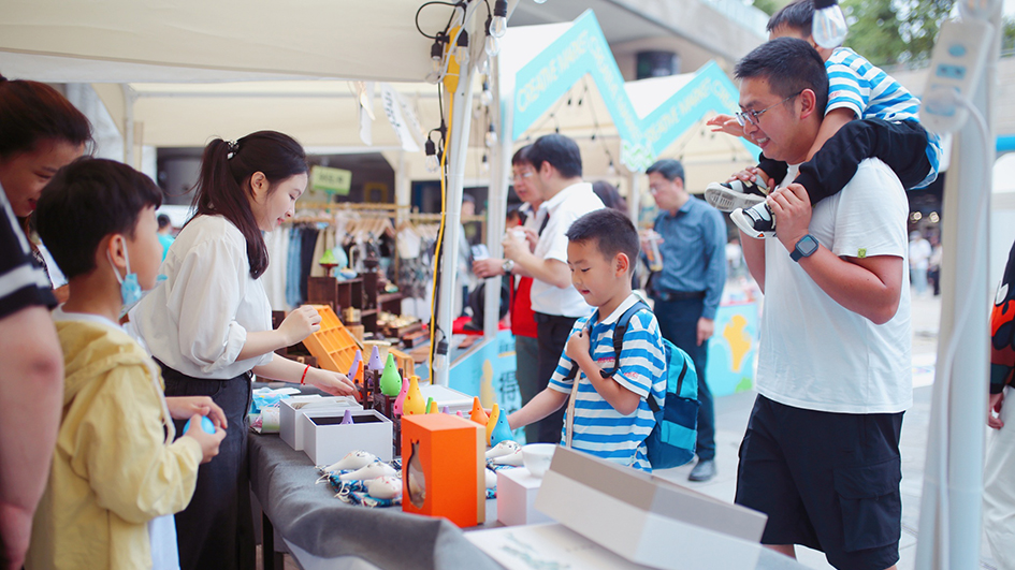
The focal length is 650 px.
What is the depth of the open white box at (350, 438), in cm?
172.1
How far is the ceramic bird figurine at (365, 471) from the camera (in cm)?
149.7
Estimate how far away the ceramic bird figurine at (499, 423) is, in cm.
176.1
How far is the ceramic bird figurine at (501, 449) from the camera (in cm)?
166.9
